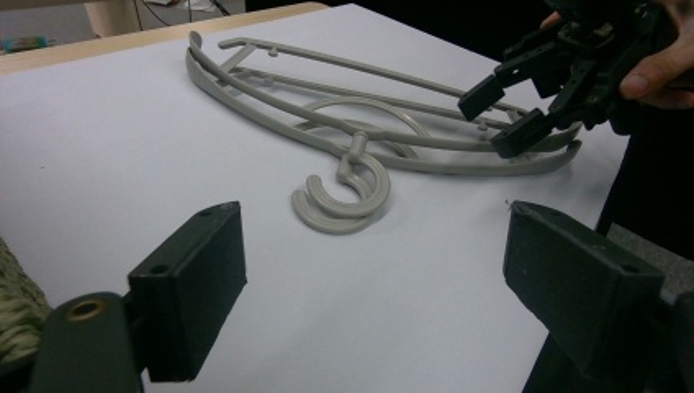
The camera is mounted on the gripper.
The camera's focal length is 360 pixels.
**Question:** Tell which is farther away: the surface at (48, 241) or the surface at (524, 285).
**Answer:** surface at (48, 241)

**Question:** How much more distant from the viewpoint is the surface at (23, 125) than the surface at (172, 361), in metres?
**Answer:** 0.224

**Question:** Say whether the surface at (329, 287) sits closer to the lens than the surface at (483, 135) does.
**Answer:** Yes

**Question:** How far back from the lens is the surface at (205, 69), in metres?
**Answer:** 0.367

